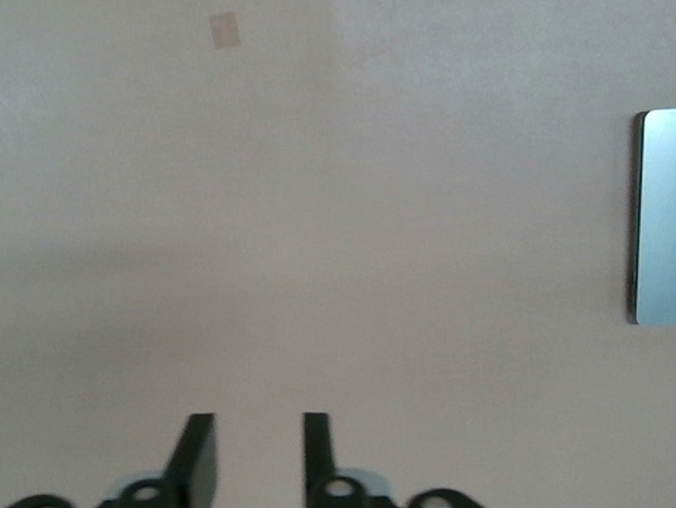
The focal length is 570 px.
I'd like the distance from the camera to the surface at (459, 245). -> Around 560 millimeters.
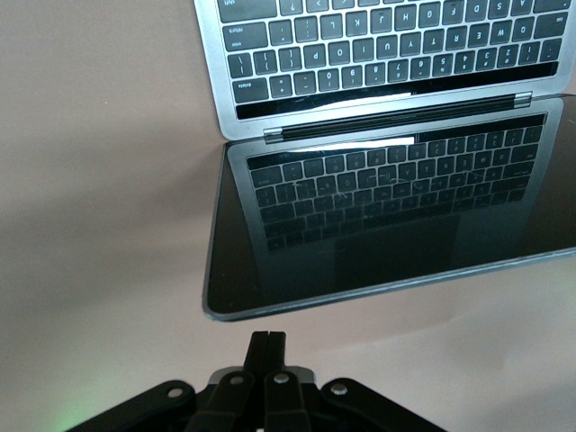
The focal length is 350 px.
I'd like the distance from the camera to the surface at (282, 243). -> Around 179 millimeters.
